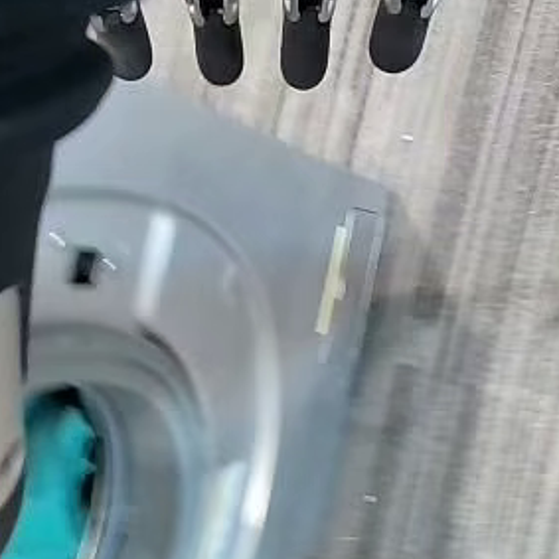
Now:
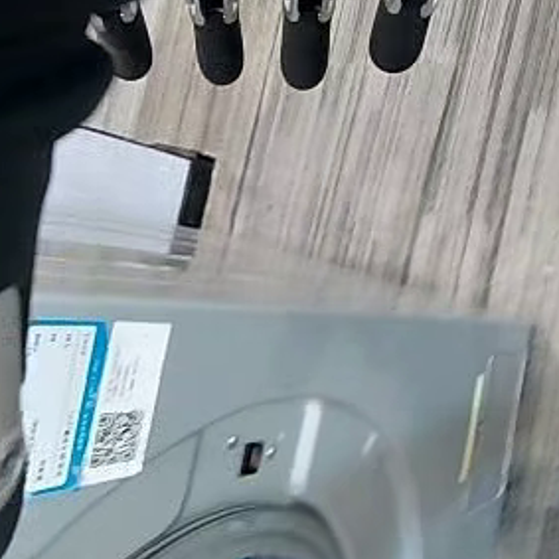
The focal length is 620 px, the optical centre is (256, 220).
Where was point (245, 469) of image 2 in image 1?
[80, 279]
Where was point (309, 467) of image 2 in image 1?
[158, 291]
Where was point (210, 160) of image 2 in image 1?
hidden
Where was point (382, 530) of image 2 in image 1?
[238, 372]
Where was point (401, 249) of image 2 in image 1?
[265, 120]
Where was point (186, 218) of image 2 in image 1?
hidden
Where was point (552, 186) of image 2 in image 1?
hidden
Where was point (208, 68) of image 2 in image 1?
on the gripper
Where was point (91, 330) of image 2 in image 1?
out of view
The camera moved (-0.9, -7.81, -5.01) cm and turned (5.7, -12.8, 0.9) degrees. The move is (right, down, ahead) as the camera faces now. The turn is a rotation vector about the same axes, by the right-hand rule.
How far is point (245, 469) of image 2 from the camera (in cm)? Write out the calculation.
Match in image 1: (80, 279)
Lens distortion: small
Corrected for the turn = (80, 279) rotated by (-5.7, 12.8, -0.9) degrees = (223, 341)
Shift in y = 341 - 469 = -128 px
Pixels from centre = 341 - 220 = 121 px
Depth = (focal length * move down - pixels from centre * move ahead) / shift = (620 * (-7.81) - 121 * (-5.01)) / (-128) = (-4842.2 - (-606.21)) / (-128) = -4235.99 / (-128) = 33.1 cm
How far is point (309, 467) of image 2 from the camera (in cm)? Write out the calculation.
Match in image 1: (158, 291)
Lens distortion: small
Corrected for the turn = (158, 291) rotated by (-5.7, 12.8, -0.9) degrees = (299, 354)
Shift in y = 354 - 467 = -113 px
Pixels from centre = 354 - 220 = 134 px
Depth = (focal length * move down - pixels from centre * move ahead) / shift = (620 * (-7.81) - 134 * (-5.01)) / (-113) = (-4842.2 - (-671.34)) / (-113) = -4170.86 / (-113) = 36.9 cm
